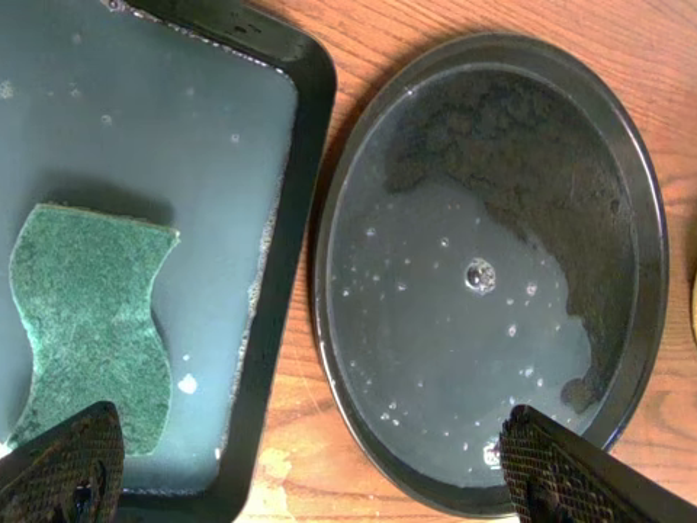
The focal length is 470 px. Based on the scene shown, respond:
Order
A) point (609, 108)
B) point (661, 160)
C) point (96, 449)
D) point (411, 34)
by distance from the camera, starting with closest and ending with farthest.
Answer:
point (96, 449), point (411, 34), point (609, 108), point (661, 160)

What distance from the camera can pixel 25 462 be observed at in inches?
2.48

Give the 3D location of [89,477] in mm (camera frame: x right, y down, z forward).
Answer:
(-46, 38, 79)

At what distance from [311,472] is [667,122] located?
466mm

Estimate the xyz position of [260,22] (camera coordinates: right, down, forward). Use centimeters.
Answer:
(-4.7, -12.8, 24.8)

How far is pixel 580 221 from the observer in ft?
1.363

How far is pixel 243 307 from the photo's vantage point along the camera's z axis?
0.274 meters

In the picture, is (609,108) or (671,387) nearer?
(609,108)

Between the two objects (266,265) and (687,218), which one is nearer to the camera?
(266,265)

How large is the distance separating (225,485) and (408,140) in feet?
0.803

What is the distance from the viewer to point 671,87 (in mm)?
483

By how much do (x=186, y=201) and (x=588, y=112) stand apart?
34.1 cm

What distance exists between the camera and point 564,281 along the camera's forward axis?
40.8cm

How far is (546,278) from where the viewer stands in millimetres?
397

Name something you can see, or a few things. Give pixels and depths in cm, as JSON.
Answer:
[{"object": "teal tray", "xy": [135, 131], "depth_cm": 24.1}]

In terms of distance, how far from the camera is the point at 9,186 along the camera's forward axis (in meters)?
0.214

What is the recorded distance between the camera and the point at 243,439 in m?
0.262

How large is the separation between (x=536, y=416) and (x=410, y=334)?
0.244m
